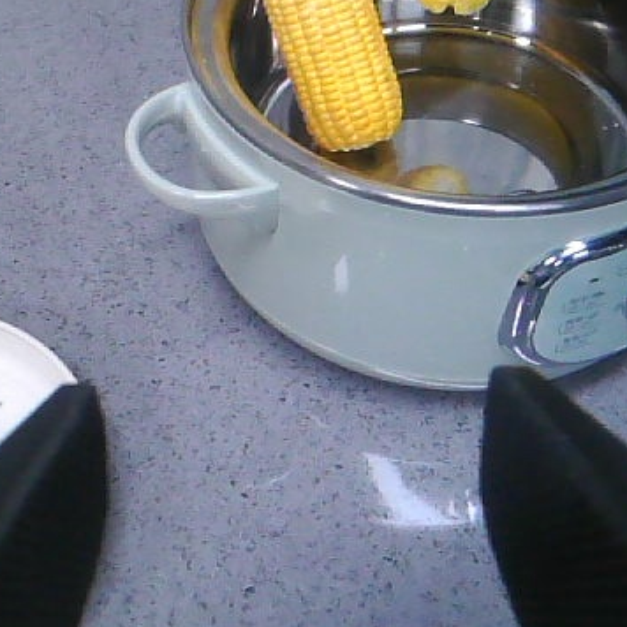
To slide the pot seen at column 583, row 108 to the nearest side edge of the photo, which way should it move, left or right?
1: left
2: right
2
Before grasping, the arm should get the pot seen at column 583, row 108 into the image centre. Should the camera yaw left or right?
1: left
2: right
2
